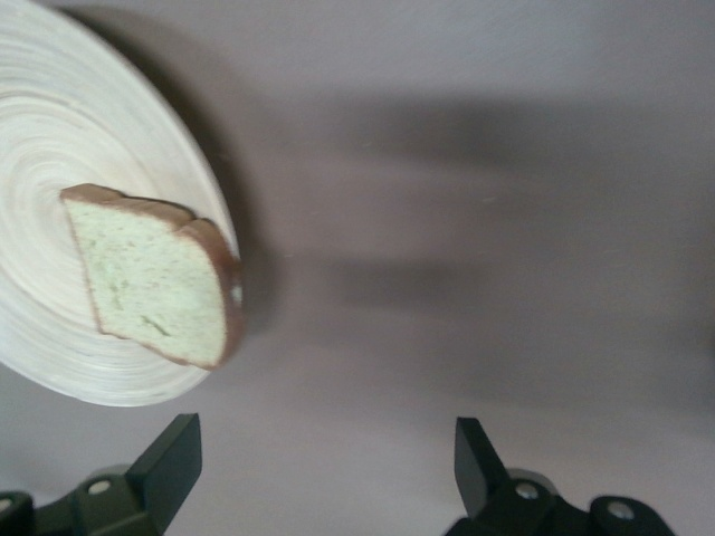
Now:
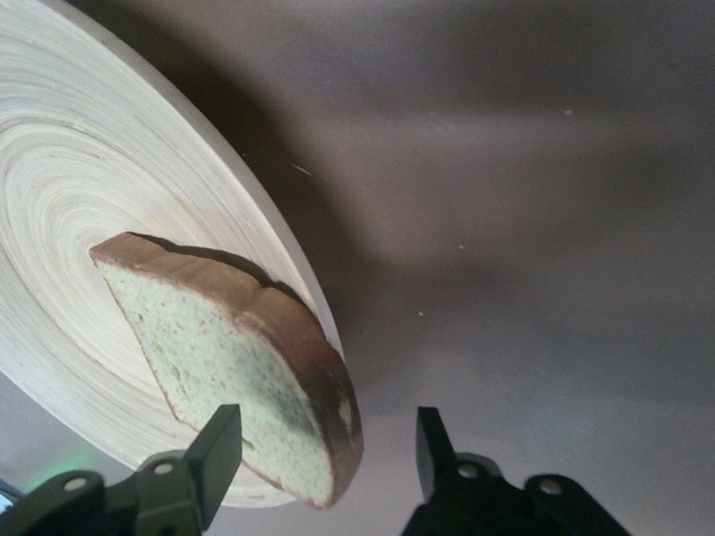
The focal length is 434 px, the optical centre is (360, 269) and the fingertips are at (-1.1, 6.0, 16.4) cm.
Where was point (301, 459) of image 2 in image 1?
[206, 330]
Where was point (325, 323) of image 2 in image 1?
[231, 241]
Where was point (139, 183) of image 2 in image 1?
[109, 149]
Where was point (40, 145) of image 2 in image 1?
[31, 113]
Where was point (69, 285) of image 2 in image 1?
[18, 224]
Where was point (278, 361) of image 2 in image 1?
[202, 256]
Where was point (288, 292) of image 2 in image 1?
[210, 222]
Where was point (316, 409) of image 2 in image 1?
[222, 284]
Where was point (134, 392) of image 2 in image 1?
[56, 318]
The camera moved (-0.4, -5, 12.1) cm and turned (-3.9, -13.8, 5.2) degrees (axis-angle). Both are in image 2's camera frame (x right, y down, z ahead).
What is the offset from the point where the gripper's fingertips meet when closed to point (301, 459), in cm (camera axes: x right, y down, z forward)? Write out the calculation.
In image 1: (206, 330)
Lens distortion: small
With the camera's turn undone = (206, 330) rotated by (3.9, 13.8, -5.2) degrees = (321, 306)
Shift in y = 306 - 459 = -153 px
Pixels from centre = 306 - 269 = 37 px
Depth = (focal length * move down - pixels from centre * move ahead) / shift = (434 * (-5) - 37 * 12.1) / (-153) = (-2170 - 447.7) / (-153) = -2617.7 / (-153) = 17.1 cm
Right of the camera = (x - centre x) * depth / focal length = (301 - 360) * 17.1 / 434 = -2.3 cm
Down from the camera = (y - centre y) * depth / focal length = (459 - 269) * 17.1 / 434 = 7.5 cm
From the fingertips = (right, down, depth) - fingertips = (-2.3, 7.5, 17.1) - (-1.1, 6.0, 16.4) = (-1.2, 1.5, 0.7) cm
Would the fingertips close on that exact spot? maybe
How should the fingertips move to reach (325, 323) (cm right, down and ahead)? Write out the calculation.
In image 1: (231, 241)
Lens distortion: small
With the camera's turn undone = (231, 241) rotated by (3.9, 13.8, -5.2) degrees = (335, 220)
Shift in y = 220 - 323 = -103 px
Pixels from centre = 220 - 269 = -49 px
Depth = (focal length * move down - pixels from centre * move ahead) / shift = (434 * (-5) - (-49) * 12.1) / (-103) = (-2170 - (-592.9)) / (-103) = -1577.1 / (-103) = 15.3 cm
Right of the camera = (x - centre x) * depth / focal length = (325 - 360) * 15.3 / 434 = -1.2 cm
Down from the camera = (y - centre y) * depth / focal length = (323 - 269) * 15.3 / 434 = 1.9 cm
From the fingertips = (right, down, depth) - fingertips = (-1.2, 1.9, 15.3) - (-1.1, 6.0, 16.4) = (-0.1, -4.1, -1.1) cm
Would the fingertips close on that exact spot? no
